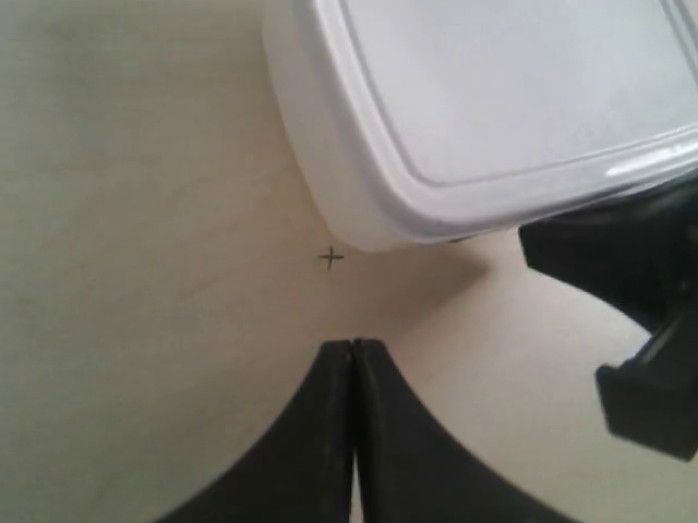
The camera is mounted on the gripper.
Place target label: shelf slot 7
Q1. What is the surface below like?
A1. It is a plain, flat, light tan or beige surface.

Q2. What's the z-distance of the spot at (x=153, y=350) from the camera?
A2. 185 mm.

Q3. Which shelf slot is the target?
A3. Slot 7

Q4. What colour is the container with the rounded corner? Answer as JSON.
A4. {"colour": "white"}

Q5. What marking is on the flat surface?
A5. There is a small dark plus-shaped mark on it.

